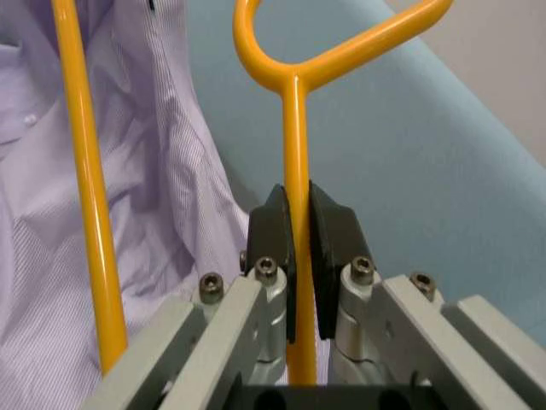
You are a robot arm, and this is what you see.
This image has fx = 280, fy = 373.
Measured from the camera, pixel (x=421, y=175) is 0.465m away.
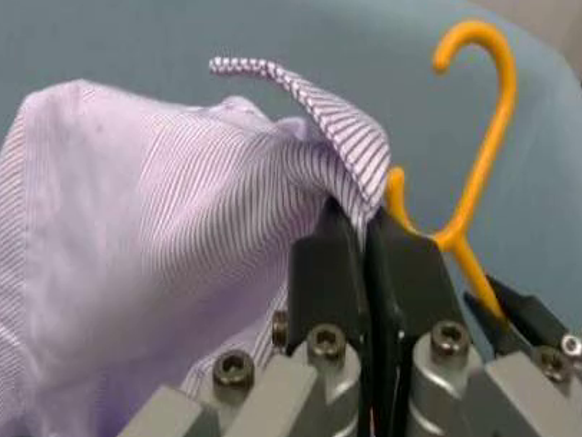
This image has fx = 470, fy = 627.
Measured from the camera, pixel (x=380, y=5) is 0.591m away.
